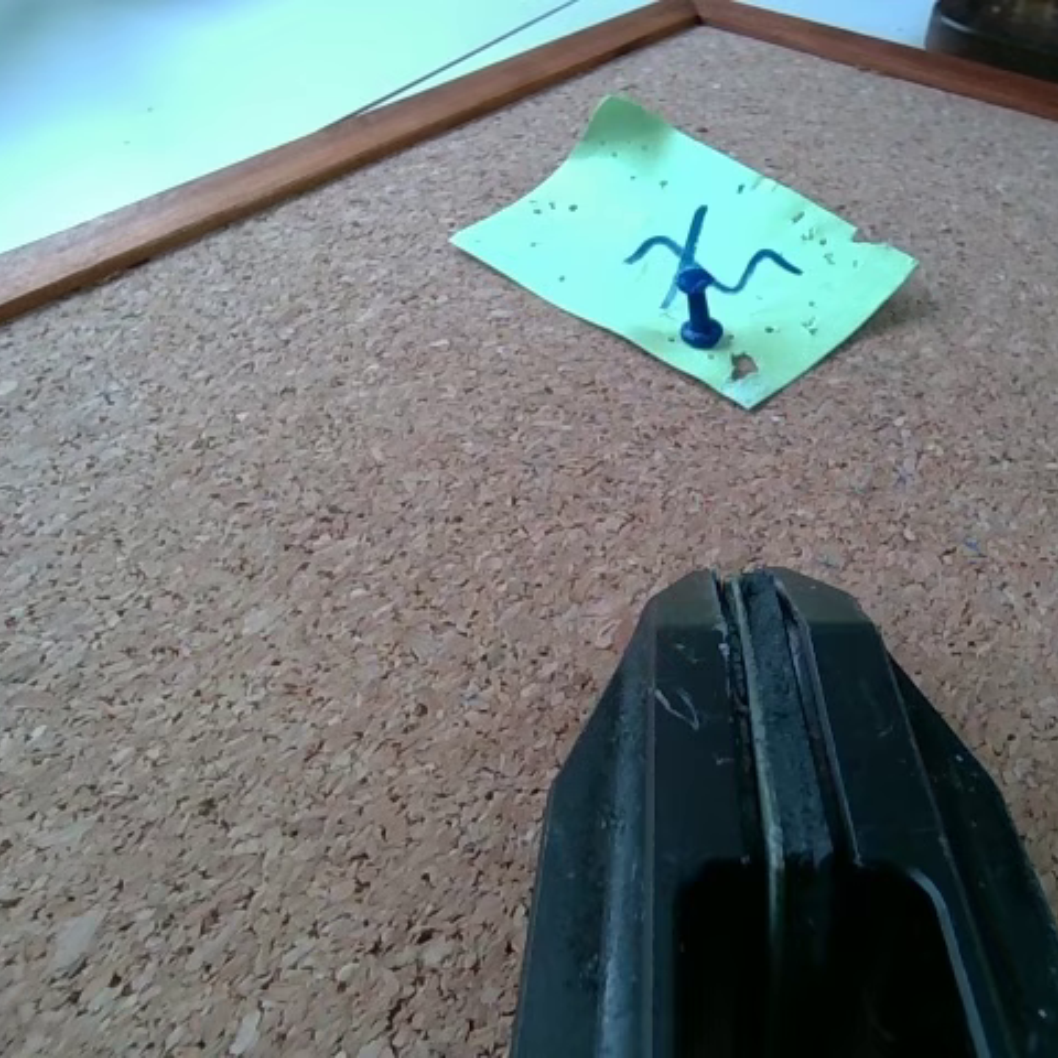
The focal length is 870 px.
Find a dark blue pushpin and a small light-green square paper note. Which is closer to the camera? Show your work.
Dark blue pushpin: pixel (699, 329), depth ≈ 15.3 cm
Small light-green square paper note: pixel (631, 186), depth ≈ 18.8 cm
Depths: 15.3 < 18.8
Closer to the camera: dark blue pushpin
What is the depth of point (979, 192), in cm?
19.4
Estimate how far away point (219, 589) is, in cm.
11.4
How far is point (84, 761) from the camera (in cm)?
9.7
